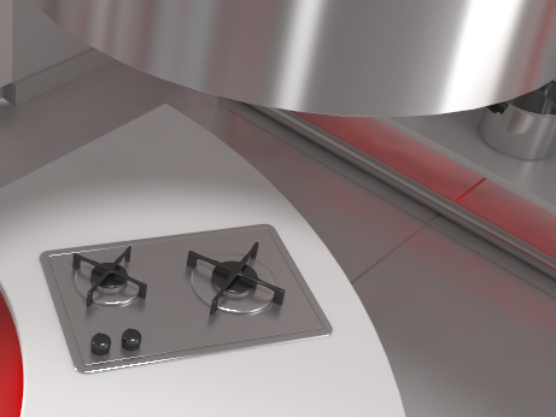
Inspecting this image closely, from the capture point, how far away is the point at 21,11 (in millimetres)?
3569

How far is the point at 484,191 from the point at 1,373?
2271mm

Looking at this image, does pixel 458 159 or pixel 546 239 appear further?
pixel 546 239

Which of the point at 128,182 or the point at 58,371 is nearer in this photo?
the point at 58,371

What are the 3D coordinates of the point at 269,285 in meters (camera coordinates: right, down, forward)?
(-0.02, 0.13, 1.87)

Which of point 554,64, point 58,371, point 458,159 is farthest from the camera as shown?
point 458,159

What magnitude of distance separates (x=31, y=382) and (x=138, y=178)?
572 mm

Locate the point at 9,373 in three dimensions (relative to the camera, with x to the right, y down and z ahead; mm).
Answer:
(-483, 296, 1881)

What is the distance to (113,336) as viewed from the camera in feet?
5.73

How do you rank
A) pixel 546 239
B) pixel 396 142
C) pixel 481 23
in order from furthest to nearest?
pixel 396 142
pixel 546 239
pixel 481 23

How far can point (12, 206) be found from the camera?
6.46ft

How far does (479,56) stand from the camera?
0.95 metres

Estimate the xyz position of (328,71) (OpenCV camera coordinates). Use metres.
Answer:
(0.04, -0.12, 0.92)

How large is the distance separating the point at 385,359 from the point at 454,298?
156 cm

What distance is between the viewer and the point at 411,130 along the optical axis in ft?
10.7

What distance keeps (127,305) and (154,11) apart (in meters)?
0.96

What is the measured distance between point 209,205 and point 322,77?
116cm

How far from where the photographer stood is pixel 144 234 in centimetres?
197

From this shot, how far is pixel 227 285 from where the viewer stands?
185 cm

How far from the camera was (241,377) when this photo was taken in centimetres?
173

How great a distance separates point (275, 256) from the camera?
77.8 inches

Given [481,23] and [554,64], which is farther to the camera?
[554,64]

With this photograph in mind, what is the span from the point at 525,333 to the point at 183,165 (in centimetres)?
151
